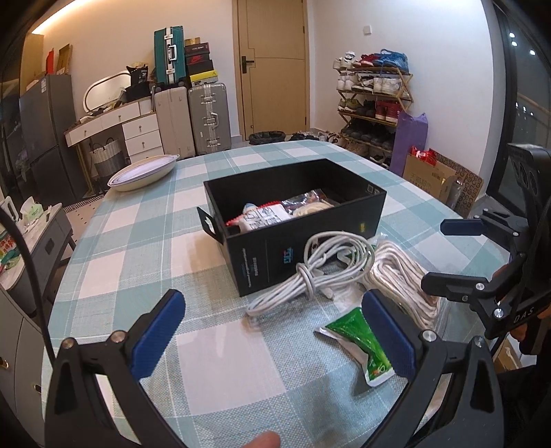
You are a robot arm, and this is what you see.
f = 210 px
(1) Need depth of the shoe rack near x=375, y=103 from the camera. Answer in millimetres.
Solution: approximately 1312 mm
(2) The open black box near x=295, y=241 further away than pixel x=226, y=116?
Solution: no
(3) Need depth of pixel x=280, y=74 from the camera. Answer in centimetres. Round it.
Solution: approximately 204 cm
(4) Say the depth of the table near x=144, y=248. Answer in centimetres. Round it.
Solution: approximately 26 cm
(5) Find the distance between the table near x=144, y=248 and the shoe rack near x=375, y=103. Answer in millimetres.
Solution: approximately 1763 mm
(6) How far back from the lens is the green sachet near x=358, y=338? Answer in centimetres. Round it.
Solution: approximately 14 cm
